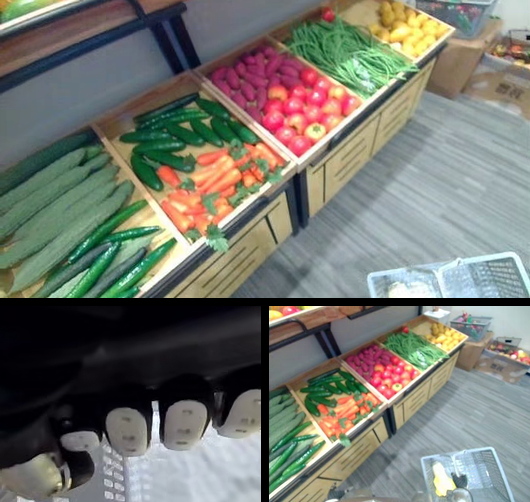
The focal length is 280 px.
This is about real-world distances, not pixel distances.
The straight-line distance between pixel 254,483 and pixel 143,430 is 277 mm.
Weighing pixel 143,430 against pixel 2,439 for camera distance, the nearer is pixel 2,439.
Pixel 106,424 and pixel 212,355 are 36 mm apart.
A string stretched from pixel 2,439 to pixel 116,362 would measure 35 mm.
